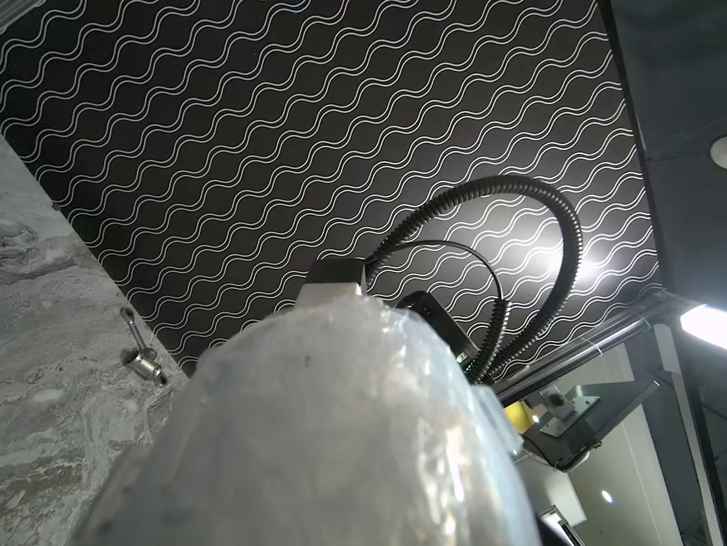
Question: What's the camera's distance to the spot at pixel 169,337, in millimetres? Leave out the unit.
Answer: 559

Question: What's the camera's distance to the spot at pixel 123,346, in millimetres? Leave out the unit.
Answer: 443

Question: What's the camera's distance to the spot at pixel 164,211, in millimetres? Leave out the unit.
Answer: 505

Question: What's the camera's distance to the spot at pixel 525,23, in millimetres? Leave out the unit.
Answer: 539

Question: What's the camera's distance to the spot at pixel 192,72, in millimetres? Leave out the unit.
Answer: 462

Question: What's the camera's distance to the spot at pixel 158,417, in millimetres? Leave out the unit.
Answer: 449

